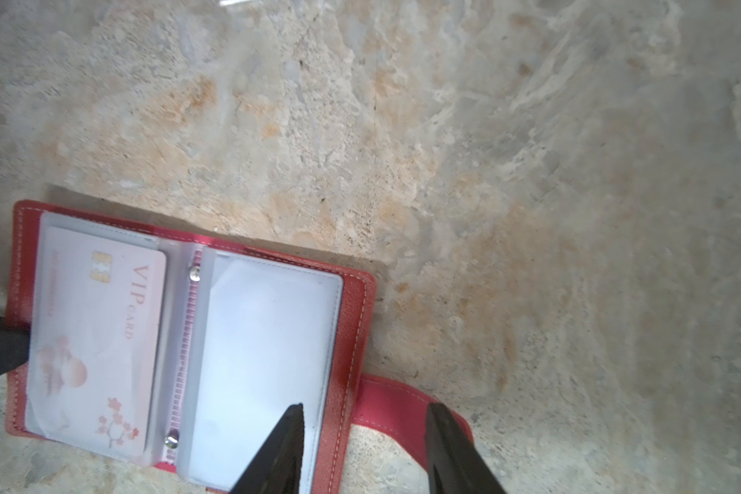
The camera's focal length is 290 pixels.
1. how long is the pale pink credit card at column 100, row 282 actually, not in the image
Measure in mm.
87mm
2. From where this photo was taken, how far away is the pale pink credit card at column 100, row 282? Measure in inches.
4.7in
